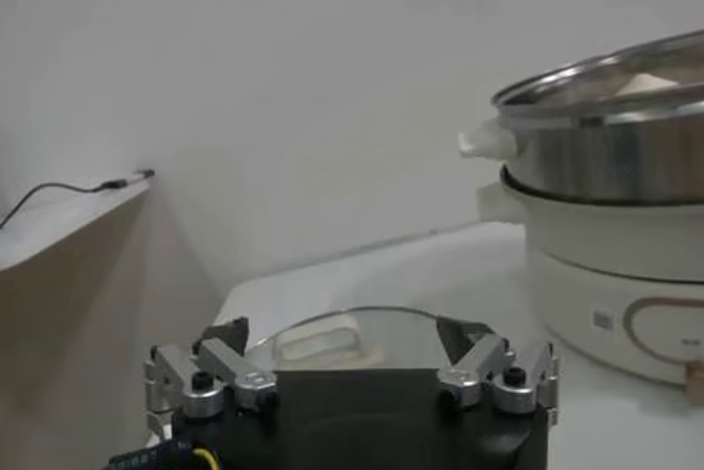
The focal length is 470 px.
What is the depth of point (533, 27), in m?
0.656
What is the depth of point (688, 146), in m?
0.271
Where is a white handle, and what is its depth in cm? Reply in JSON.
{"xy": [488, 144], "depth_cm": 39.2}
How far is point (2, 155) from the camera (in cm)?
76.3
